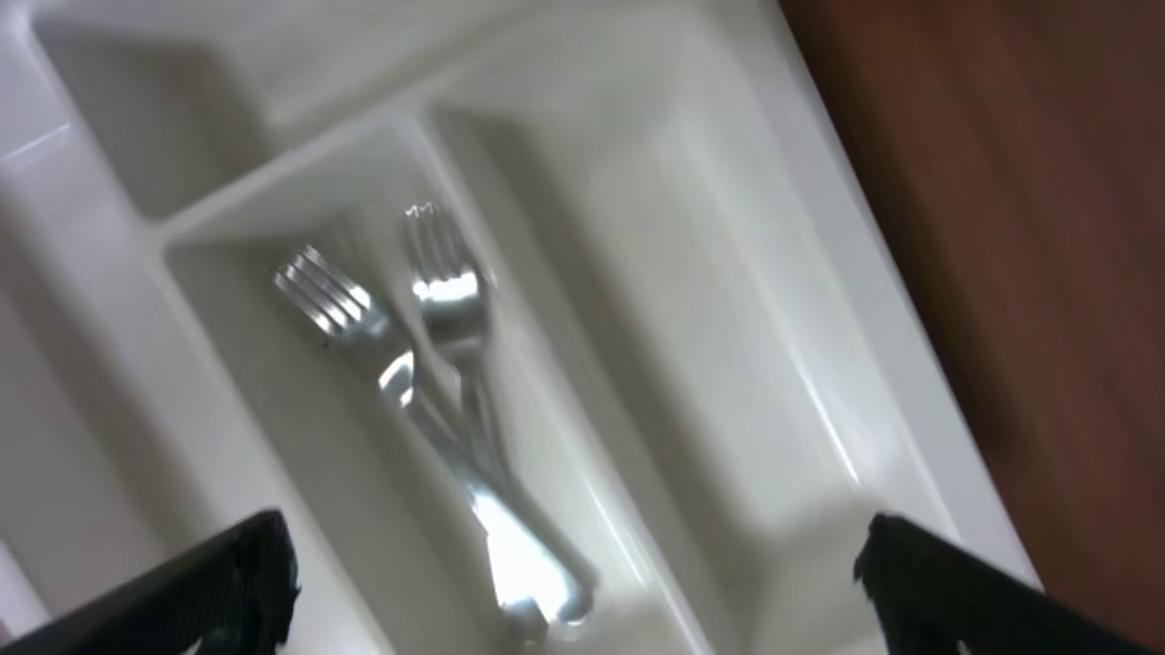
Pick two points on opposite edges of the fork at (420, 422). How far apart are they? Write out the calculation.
True size ≈ 19.6 cm
Edges: (301, 252), (561, 621)
Size in pixels = √((561 − 301)² + (621 − 252)²) = 451 px
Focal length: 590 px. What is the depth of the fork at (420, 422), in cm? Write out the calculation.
Depth = focal length × true size ÷ size in pixels = 590 × 19.6 ÷ 451 = 25.6 cm
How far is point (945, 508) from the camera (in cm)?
20.9
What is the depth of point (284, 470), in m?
0.211
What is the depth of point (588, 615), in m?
0.263
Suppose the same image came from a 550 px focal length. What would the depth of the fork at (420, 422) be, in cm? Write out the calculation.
Depth = focal length × true size ÷ size in pixels = 550 × 19.6 ÷ 451 = 23.9 cm
